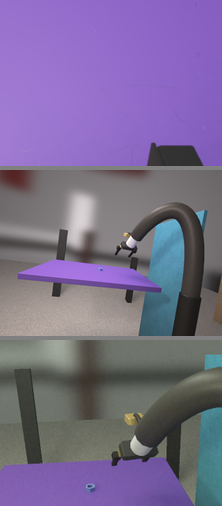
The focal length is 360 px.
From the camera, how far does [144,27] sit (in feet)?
0.953

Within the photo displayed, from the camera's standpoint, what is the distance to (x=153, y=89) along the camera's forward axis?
0.918ft

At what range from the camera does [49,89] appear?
10.68 inches

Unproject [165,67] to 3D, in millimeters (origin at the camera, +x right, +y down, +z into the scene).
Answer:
(41, -11, 285)

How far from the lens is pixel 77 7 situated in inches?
11.36

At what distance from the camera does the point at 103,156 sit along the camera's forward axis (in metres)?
0.265

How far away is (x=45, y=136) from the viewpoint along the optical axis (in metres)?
0.263

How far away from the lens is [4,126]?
0.858 ft

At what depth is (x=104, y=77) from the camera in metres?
0.278

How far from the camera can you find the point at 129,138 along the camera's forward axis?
10.61 inches
